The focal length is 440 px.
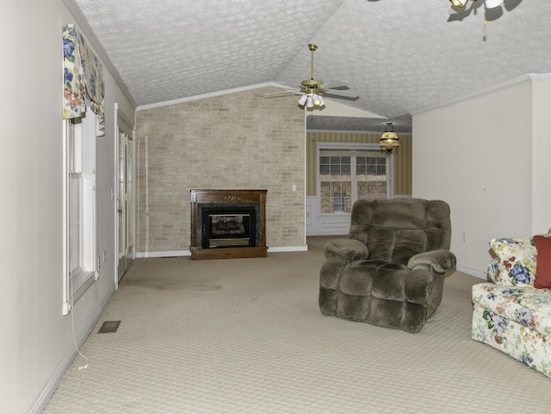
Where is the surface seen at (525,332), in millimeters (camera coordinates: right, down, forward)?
(1532, 766, 2656)

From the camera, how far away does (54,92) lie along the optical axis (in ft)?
8.16

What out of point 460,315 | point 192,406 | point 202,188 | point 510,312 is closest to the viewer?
point 192,406

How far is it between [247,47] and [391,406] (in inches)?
170

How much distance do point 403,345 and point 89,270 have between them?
2.53 meters

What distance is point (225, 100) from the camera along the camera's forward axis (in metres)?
7.55

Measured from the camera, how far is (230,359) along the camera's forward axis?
285 centimetres

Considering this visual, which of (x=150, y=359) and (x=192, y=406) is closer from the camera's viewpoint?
(x=192, y=406)

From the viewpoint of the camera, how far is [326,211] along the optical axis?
1071cm

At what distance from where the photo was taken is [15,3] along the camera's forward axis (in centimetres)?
190

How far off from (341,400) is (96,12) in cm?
311

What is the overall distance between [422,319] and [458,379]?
2.54 feet

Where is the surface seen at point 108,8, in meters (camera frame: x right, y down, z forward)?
(-1.22, -1.45, 3.23)

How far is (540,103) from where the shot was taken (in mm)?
4540

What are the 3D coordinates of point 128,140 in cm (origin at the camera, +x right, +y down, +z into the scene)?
(-207, -94, 620)

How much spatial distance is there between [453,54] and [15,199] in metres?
4.48

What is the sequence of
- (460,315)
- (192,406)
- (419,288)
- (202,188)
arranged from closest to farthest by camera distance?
(192,406) < (419,288) < (460,315) < (202,188)

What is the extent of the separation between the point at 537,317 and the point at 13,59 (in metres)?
2.97

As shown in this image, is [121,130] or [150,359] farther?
[121,130]

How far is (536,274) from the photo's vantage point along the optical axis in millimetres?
2934

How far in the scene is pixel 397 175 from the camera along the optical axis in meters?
10.9

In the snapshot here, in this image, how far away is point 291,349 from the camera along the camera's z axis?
304 centimetres
